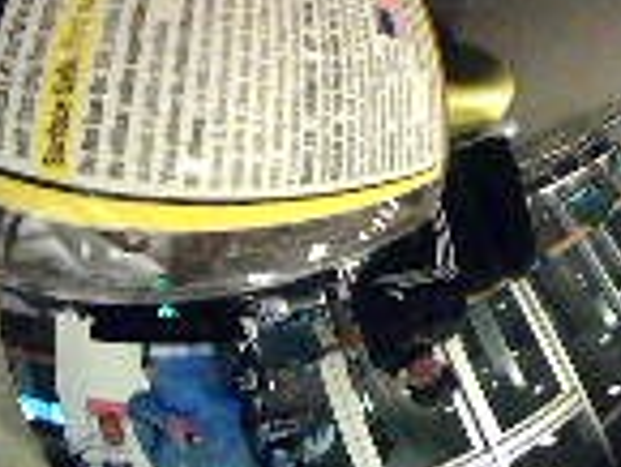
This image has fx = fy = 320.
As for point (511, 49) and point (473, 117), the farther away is point (511, 49).
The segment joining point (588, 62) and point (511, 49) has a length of 110 cm.
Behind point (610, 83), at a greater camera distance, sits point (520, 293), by 102 cm.
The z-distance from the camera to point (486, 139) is 125 cm.
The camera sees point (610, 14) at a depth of 133 cm.
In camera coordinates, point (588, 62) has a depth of 177 cm.
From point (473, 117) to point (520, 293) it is 267 cm.
